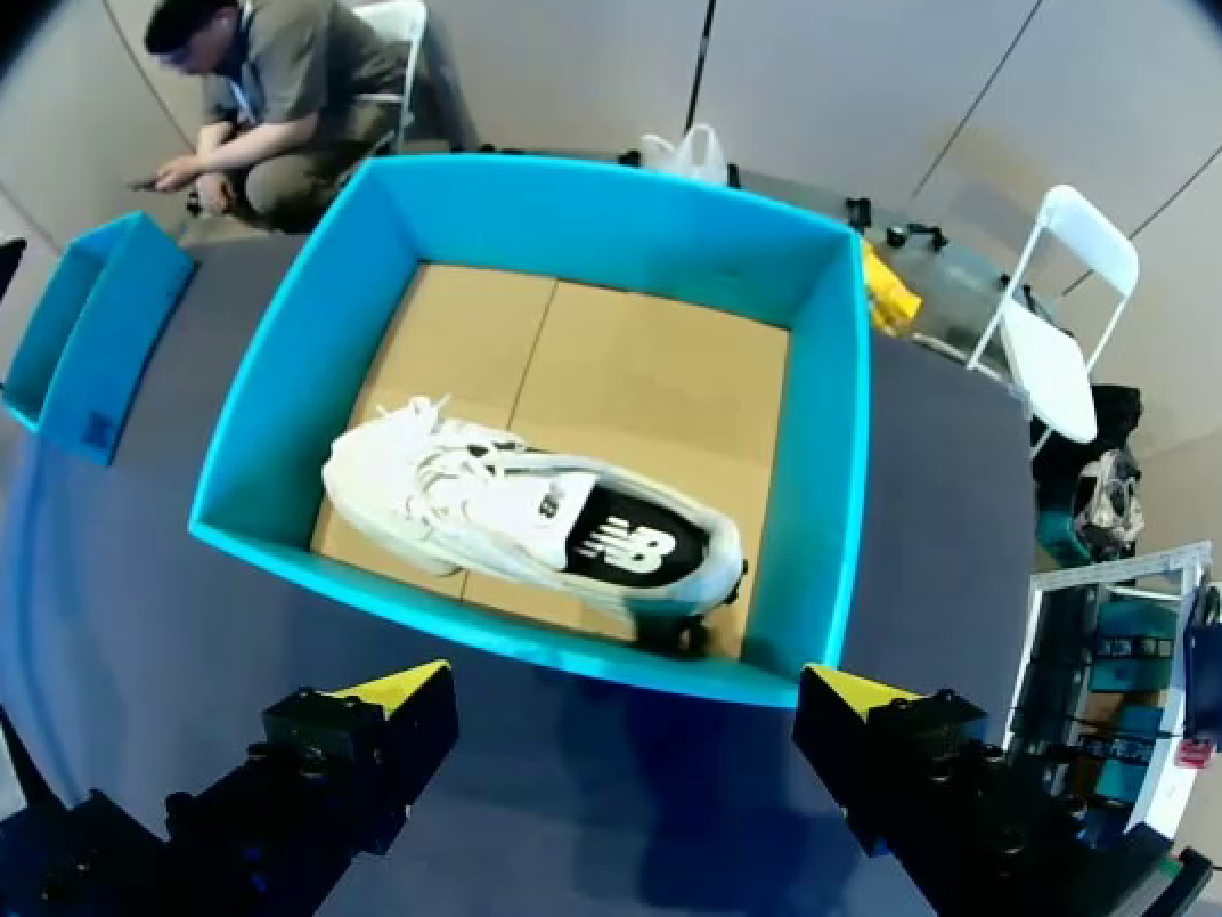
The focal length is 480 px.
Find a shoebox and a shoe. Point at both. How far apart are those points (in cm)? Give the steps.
Shoebox: at (678, 279), depth ≈ 36.7 cm
Shoe: at (454, 496), depth ≈ 25.8 cm
Offset in the image plane ≈ 22.7 cm
Depth offset = 36.7 - 25.8 = 10.9 cm
Total distance = √(offset in the image plane² + depth offset²) = √(22.7² + 10.9²) = 25.2 cm
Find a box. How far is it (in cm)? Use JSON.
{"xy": [632, 231], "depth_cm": 32.1}
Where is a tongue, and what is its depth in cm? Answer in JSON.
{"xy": [532, 507], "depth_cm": 24.3}
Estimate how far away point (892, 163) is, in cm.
110.9
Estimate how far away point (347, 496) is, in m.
0.28
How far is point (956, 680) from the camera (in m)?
0.34
